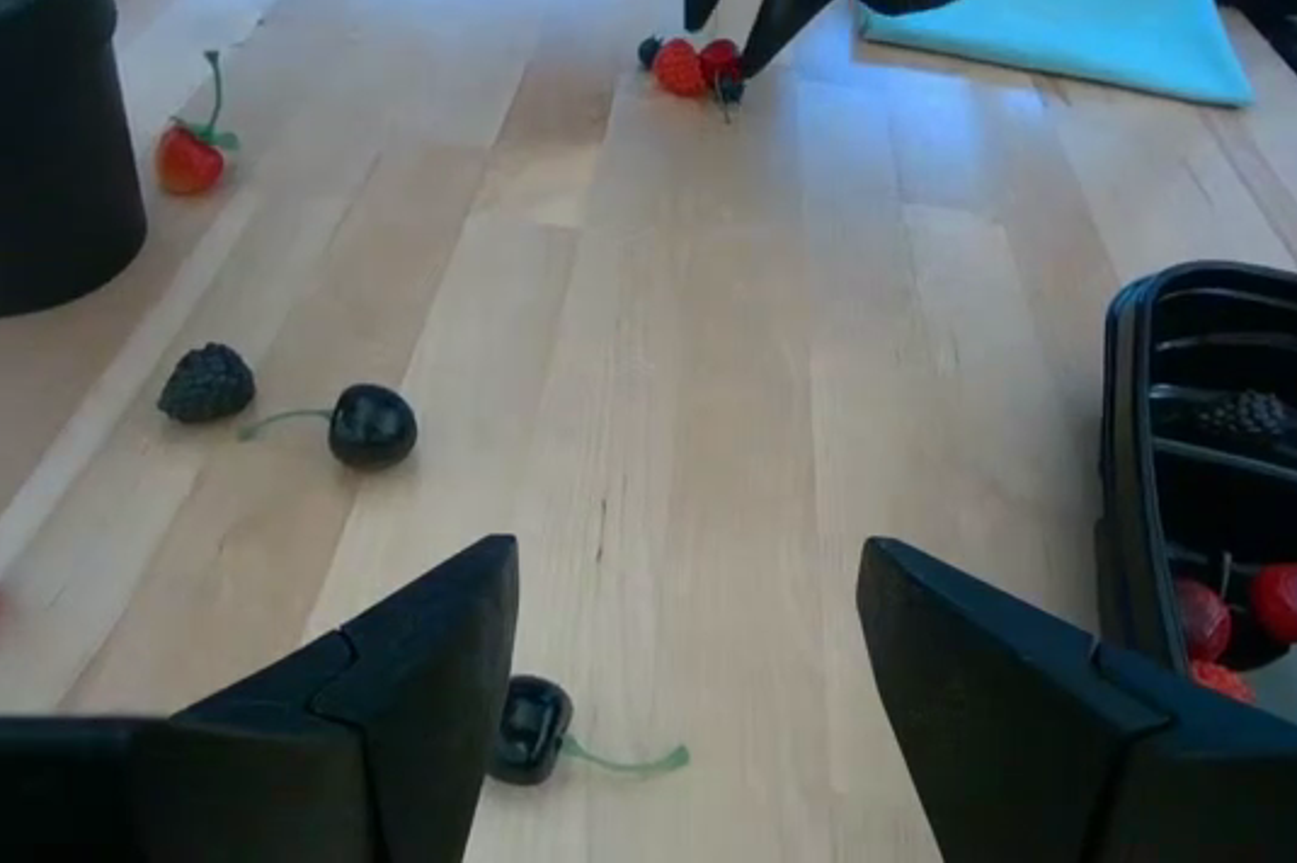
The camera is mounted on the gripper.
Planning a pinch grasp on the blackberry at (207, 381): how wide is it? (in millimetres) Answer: About 27 millimetres, judging by the image.
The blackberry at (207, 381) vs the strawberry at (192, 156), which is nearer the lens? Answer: the blackberry
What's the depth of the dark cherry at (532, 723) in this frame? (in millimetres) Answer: 180 millimetres or so.
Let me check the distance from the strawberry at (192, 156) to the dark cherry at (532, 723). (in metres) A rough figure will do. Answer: approx 0.26 metres
